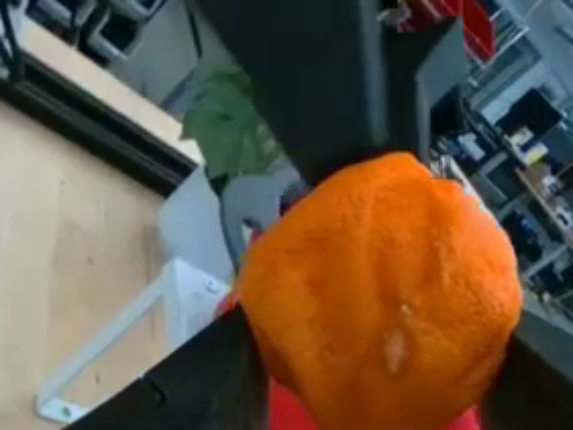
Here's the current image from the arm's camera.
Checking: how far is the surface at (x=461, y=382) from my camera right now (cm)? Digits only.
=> 8.4
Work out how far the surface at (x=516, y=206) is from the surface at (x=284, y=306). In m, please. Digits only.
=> 6.035
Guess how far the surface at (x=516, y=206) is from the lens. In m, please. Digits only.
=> 5.763
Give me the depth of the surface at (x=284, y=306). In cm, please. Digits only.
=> 8.6
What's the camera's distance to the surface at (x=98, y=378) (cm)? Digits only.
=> 45.1
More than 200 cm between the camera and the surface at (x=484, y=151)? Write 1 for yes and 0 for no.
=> 1
